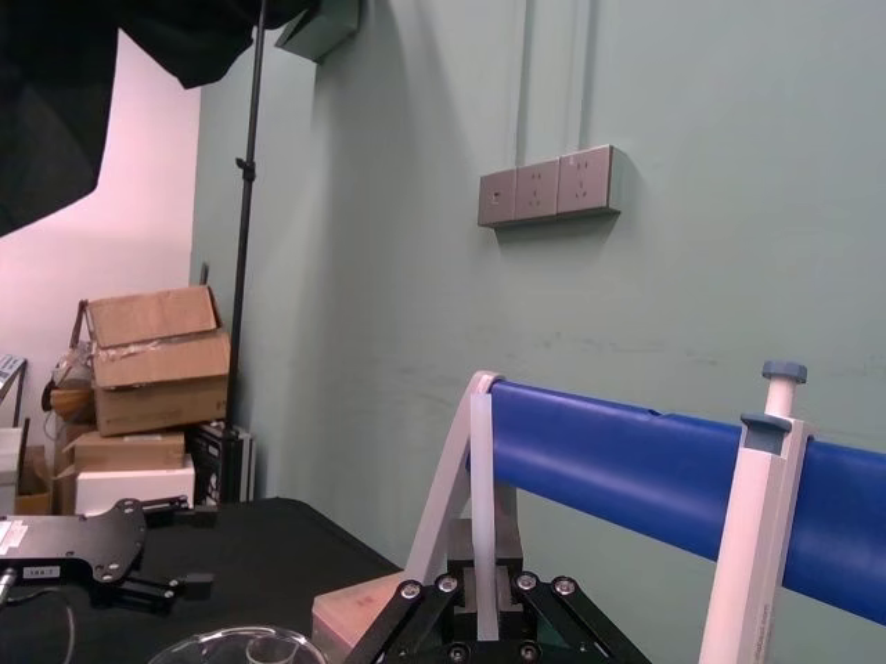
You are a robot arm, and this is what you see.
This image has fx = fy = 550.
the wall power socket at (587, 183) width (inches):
4
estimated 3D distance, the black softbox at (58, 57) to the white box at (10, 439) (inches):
34
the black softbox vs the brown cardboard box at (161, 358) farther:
brown cardboard box
